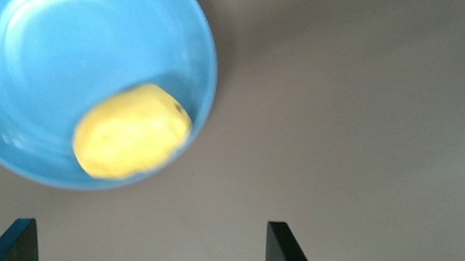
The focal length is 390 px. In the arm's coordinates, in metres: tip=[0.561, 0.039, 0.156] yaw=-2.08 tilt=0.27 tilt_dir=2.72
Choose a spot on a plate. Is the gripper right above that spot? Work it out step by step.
Plate: at (63, 17)
Going straight down, the gripper lands at: (159, 103)
Error right in the picture: about -0.070 m
Error up in the picture: about 0.056 m
Picture right, in the arm's axes = (cos(yaw), sin(yaw)) = (cos(-2.08), sin(-2.08)) = (-0.487, -0.873)
Picture up, in the arm's axes = (-sin(yaw), cos(yaw)) = (0.873, -0.487)
Move = error right * picture right + error up * picture up = -0.070 * (-0.487, -0.873) + 0.056 * (0.873, -0.487) = (0.083, 0.034) m
Target = tip + move = (0.561, 0.039) + (0.083, 0.034) = (0.644, 0.073) m
Length of the move = sqrt(0.083^2 + 0.034^2) = 0.090 m
Lined up (within 0.02 m)? 0.090 >= 0.02, so no
